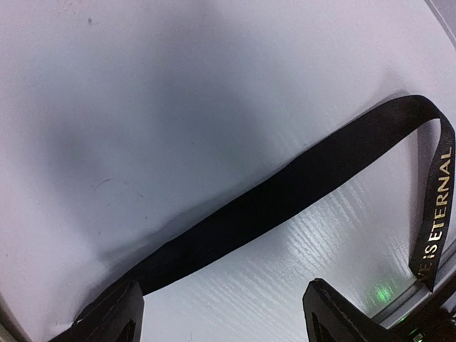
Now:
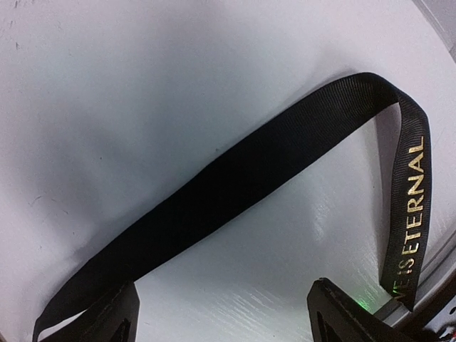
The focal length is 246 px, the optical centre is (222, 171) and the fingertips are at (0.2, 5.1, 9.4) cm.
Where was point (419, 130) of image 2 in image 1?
[449, 142]
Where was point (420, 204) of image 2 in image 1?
[445, 200]
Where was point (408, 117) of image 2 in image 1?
[443, 131]
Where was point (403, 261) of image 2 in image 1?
[429, 246]
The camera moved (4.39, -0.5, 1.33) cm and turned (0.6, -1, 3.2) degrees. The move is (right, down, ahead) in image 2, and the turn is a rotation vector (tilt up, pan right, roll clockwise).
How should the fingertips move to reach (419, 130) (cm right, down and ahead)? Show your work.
In image 1: (449, 142)
Lens distortion: too large to triangulate
Estimated depth ≈ 8.7 cm
Right of the camera ≈ 9.0 cm
Down from the camera ≈ -1.9 cm
Offset = (right, down, depth) - fingertips = (9.0, -1.9, 8.7) - (0.2, 5.1, 9.4) = (8.8, -7.0, -0.7) cm
Between the fingers? no
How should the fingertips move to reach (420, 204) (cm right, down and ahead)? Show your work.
In image 1: (445, 200)
Lens distortion: too large to triangulate
Estimated depth ≈ 9.2 cm
Right of the camera ≈ 9.6 cm
Down from the camera ≈ 1.6 cm
Offset = (right, down, depth) - fingertips = (9.6, 1.6, 9.2) - (0.2, 5.1, 9.4) = (9.4, -3.5, -0.2) cm
Between the fingers? no
